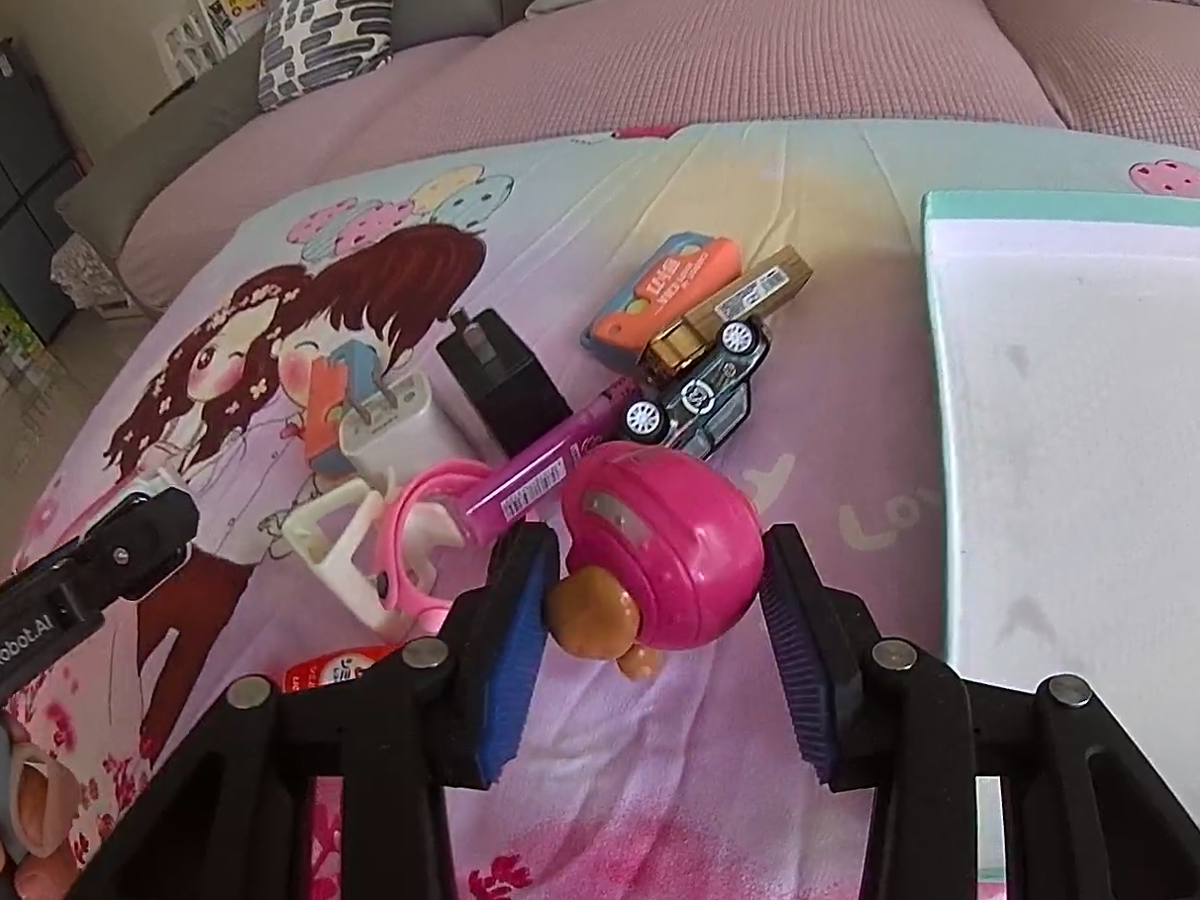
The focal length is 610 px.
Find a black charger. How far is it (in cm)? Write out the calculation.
Pixel: (501, 394)
Opposite edges: (466, 397), (533, 351)
Size in pixels = sqrt((533 - 466)^2 + (397 - 351)^2) = 81 px
Real size ≈ 2.6 cm
Distance from the camera = focal length * real size / size in pixels = 610 * 2.6 / 81 = 19.6 cm
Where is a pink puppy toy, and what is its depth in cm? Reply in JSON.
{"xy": [656, 548], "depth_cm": 10.0}
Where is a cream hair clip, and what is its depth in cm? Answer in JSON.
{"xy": [335, 542], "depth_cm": 17.2}
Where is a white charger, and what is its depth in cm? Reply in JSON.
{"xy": [393, 432], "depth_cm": 20.4}
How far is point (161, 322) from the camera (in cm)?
42.8
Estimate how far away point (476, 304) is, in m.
0.296
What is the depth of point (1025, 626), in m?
0.135
